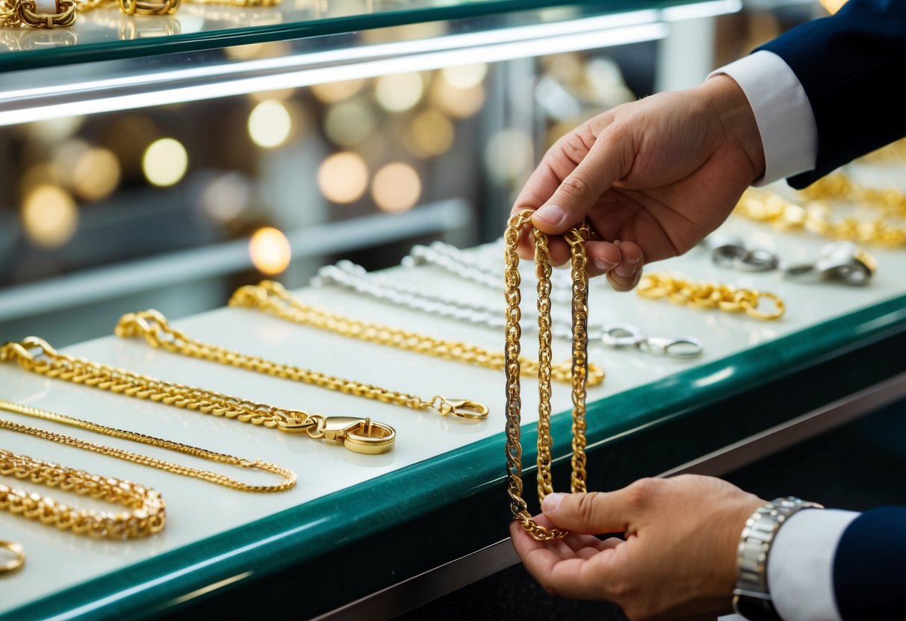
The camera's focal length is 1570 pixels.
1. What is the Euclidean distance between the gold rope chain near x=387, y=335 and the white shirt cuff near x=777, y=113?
0.25 m
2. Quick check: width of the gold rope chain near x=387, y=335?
0.01 m
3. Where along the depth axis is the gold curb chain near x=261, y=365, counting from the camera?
0.86 m
